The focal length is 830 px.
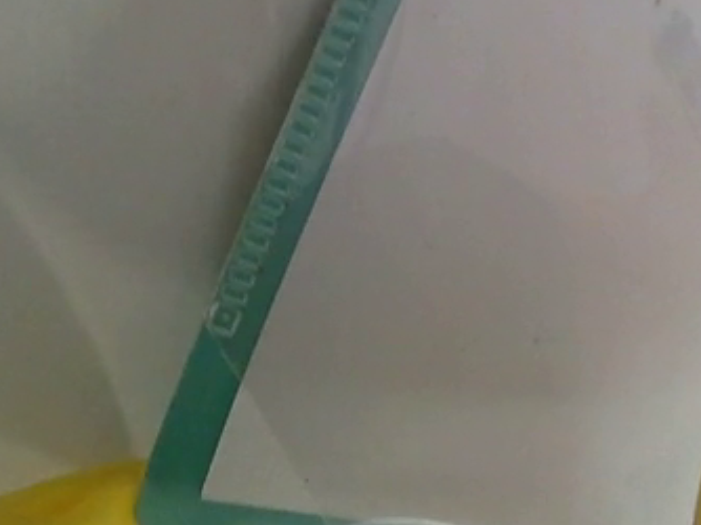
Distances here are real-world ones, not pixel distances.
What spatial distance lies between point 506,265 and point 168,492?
0.046m

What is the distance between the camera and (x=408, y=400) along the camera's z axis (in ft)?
0.336

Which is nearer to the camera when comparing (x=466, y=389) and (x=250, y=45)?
(x=250, y=45)

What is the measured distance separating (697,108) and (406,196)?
0.037 metres

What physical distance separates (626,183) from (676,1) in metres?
0.022

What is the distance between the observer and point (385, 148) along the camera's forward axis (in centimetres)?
8.8

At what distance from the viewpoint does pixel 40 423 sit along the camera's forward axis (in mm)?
92

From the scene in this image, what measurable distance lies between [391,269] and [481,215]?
0.012 m

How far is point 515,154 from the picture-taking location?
3.63 inches

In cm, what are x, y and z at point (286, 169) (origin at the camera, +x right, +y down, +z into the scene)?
(-0.7, -1.0, 8.7)

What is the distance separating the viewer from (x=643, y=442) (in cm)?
11.5

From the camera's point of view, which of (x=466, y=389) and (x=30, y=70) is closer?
(x=30, y=70)

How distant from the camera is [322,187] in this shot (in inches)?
3.49

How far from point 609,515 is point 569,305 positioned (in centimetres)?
3.6

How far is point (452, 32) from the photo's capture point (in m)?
0.085

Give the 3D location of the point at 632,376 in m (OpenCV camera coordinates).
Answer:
(0.038, 0.015, 0.110)

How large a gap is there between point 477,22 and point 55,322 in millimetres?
54

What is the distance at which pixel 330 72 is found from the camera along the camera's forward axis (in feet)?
0.275

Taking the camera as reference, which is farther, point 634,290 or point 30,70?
point 634,290

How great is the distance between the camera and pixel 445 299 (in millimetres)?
98

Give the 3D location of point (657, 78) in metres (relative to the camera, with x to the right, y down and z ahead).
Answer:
(0.036, -0.021, 0.092)
